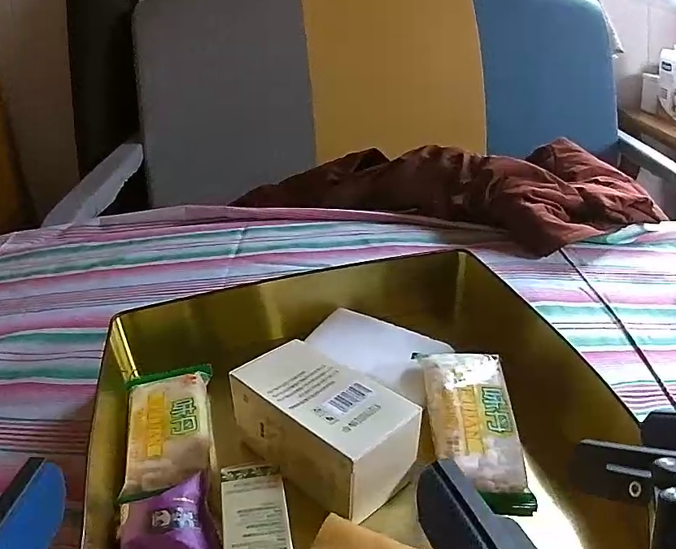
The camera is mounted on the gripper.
Measured from the camera, the farther of the gold tin tray seen at (x=112, y=406) and the purple packet seen at (x=165, y=524) is the gold tin tray.
Between the white carton seen at (x=324, y=422) and point (x=536, y=418), the distance is 0.16 m.
Comparing point (x=536, y=418) with point (x=638, y=224), the object at greater depth is point (x=638, y=224).
Depth-wise, the chair seen at (x=372, y=80) exceeds the brown cloth seen at (x=470, y=186) by 0.46 m.
Between the gold tin tray seen at (x=112, y=406) and the brown cloth seen at (x=470, y=186), the distance is 0.43 m.
